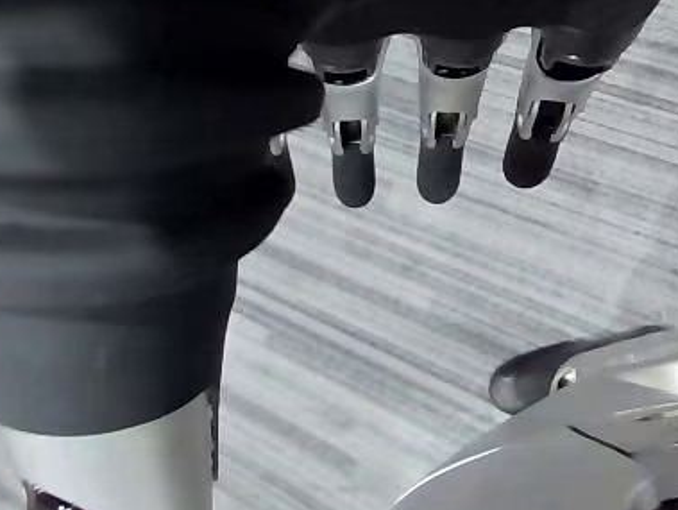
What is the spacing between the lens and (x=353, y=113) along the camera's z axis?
169 mm

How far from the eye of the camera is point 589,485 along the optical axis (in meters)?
0.141

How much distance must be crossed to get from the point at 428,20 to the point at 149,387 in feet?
0.236

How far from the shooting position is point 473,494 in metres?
0.129

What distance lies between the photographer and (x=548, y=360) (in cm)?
56.6

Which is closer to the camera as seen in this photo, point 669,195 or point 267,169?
point 267,169

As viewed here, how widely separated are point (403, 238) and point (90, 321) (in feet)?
1.967

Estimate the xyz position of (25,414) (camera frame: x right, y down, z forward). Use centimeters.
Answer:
(-3.8, 1.9, 6.5)

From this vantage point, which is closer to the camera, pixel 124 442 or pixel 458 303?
pixel 124 442

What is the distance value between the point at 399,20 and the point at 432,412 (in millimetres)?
578

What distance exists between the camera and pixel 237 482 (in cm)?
68.1

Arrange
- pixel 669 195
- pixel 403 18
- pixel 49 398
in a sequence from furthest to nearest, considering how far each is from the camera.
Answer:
pixel 669 195, pixel 403 18, pixel 49 398

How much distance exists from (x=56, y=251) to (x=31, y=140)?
0.011 m

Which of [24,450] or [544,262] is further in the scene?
[544,262]

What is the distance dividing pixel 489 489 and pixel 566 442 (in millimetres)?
30

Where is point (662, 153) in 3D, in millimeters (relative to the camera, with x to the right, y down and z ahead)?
(342, -106, 572)

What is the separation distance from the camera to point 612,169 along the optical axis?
0.584 metres

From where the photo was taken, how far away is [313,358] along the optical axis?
2.177 feet

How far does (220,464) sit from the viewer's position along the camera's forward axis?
0.691 metres

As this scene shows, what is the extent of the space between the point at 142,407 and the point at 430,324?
1.885ft

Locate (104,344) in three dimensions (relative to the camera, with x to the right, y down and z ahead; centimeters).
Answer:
(-2.7, 1.0, 6.3)

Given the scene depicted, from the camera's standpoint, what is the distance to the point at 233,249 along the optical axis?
0.065m

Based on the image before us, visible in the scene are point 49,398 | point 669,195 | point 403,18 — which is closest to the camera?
point 49,398
